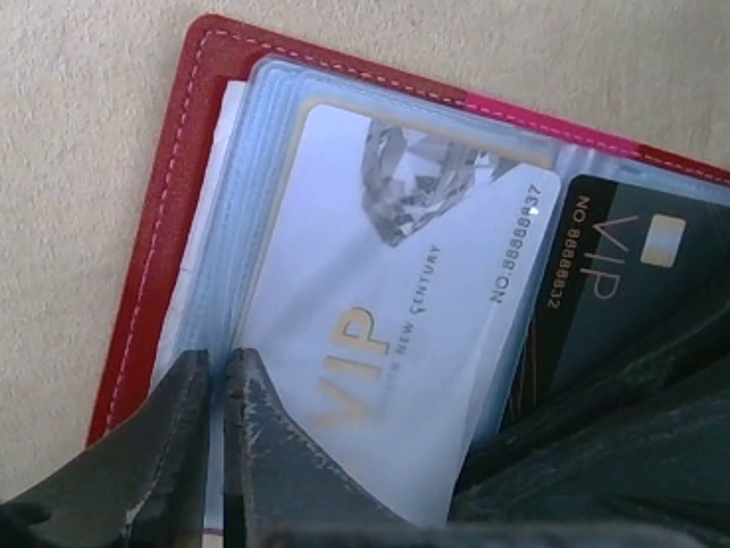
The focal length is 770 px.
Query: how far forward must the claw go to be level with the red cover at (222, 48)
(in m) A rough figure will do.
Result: 0.05 meters
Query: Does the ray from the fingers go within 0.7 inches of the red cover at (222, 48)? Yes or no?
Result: no
